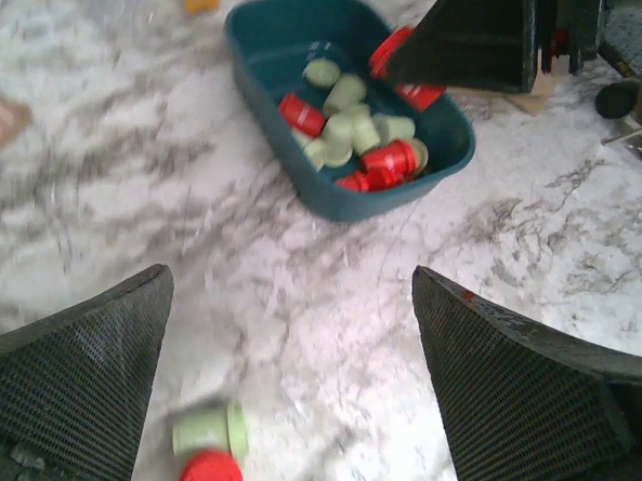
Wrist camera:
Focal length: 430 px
The TCP must translate sideways to align with the red capsule seen at <384, 52>, by 5.9 cm right.
The teal storage basket seen at <274, 29> is located 36.6 cm from the end effector's fingertips.
The along-axis distance from the fingertips to the red capsule seen at <384, 52> works out to 15.5 cm.
